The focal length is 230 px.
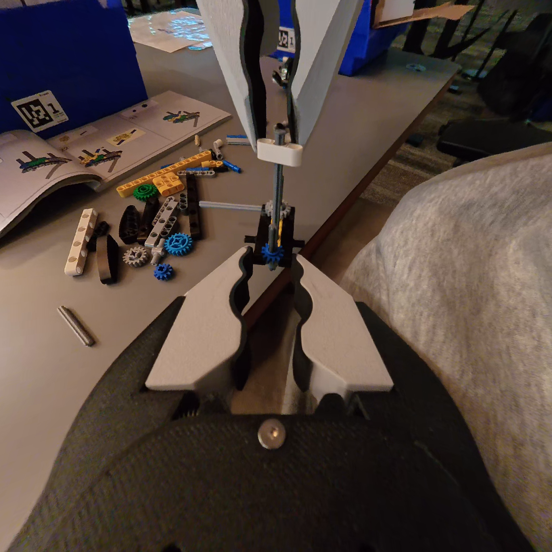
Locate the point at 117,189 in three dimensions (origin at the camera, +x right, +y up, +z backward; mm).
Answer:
(-152, 83, -222)

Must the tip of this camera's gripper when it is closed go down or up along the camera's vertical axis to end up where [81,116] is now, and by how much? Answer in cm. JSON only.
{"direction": "up", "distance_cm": 18.4}

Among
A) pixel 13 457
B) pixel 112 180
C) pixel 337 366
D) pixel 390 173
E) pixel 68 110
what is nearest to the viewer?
pixel 337 366

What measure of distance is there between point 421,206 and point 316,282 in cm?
6.8

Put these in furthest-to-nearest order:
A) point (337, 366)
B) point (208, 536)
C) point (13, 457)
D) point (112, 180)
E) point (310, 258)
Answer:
point (112, 180)
point (310, 258)
point (13, 457)
point (337, 366)
point (208, 536)

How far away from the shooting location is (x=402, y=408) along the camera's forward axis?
0.059 m

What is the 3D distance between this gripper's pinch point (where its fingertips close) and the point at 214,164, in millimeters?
162

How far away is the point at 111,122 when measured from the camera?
0.298 m

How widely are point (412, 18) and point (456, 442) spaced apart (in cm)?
53.4

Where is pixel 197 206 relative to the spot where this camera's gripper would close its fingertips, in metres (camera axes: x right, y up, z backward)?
(-0.074, 0.051, -0.067)

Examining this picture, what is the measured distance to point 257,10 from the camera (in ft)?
0.307

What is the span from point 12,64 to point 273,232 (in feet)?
1.061

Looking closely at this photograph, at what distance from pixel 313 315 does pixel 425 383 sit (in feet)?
0.127

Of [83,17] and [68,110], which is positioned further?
[68,110]

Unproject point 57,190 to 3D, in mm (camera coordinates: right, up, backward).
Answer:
(-218, 85, -230)

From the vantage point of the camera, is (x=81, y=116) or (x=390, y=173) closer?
(x=81, y=116)

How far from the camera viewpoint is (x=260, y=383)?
145 millimetres

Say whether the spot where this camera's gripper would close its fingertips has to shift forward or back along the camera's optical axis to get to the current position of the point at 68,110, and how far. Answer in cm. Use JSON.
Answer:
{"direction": "forward", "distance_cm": 12.1}

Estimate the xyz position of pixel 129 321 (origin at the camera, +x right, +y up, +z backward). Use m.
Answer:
(-0.101, -0.031, -0.159)

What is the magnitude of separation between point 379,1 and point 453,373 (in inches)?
20.49

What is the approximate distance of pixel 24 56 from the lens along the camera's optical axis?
8.91 inches

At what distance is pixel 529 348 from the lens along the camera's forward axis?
81 millimetres

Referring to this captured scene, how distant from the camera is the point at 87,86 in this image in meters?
0.276

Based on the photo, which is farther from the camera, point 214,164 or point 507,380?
point 214,164

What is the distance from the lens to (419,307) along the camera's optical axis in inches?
3.41

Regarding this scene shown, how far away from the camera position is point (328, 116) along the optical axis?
12.60 inches

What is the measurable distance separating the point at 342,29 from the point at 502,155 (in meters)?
0.147
